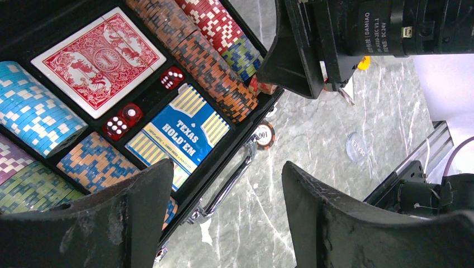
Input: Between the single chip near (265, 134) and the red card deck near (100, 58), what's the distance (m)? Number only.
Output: 0.204
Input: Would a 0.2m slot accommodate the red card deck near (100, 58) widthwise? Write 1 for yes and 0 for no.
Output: 1
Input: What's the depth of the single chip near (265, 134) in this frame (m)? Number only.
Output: 0.322
